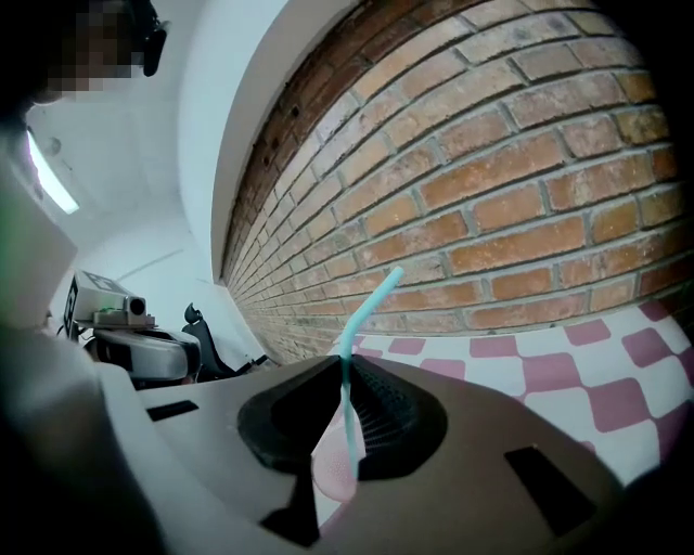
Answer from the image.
> Measured from the camera, is the point at <335, 358> farther than the point at <221, 288>?
no
> For this photo, is the point at <290, 353> or the point at <405, 274> closer to the camera?
the point at <405, 274>
> Is it the point at <295, 302> or the point at <376, 240> that's closer to the camera?
the point at <376, 240>
> Depth estimate for the point at <388, 128>, please. Answer in inches.
roughly 8.5 inches
